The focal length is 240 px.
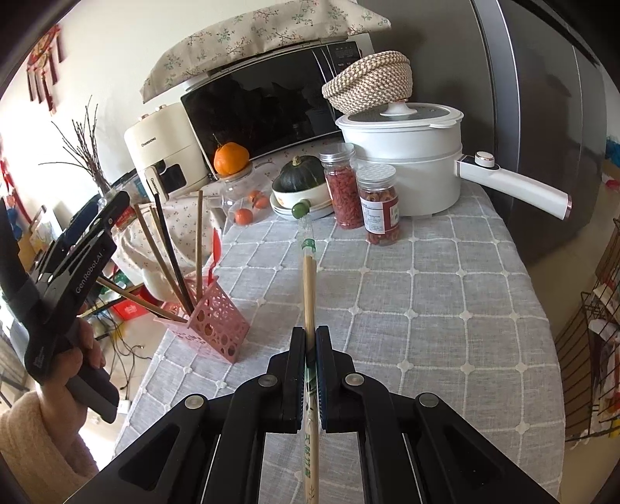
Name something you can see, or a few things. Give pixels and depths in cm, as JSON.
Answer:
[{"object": "grey checked tablecloth", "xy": [426, 302], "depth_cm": 27.8}]

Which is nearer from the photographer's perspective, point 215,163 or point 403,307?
point 403,307

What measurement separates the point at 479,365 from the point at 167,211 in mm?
786

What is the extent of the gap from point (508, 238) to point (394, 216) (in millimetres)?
209

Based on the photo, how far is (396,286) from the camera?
1.018 ft

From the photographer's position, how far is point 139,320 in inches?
36.62

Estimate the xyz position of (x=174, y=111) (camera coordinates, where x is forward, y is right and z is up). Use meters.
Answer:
(0.472, -0.385, 0.453)

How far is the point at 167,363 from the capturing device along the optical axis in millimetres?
318

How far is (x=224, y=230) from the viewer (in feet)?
1.930

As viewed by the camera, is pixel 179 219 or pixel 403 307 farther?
pixel 179 219

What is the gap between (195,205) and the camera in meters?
0.596

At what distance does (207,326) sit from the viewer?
0.260 m

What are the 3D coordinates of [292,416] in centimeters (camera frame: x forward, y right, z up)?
(6.3, -0.6, -4.4)

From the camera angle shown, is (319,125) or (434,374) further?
(319,125)

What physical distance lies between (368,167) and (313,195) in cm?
13.0

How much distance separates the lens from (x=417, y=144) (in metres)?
0.287

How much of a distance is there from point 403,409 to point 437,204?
1.267ft

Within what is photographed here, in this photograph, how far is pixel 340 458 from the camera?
18.0 cm
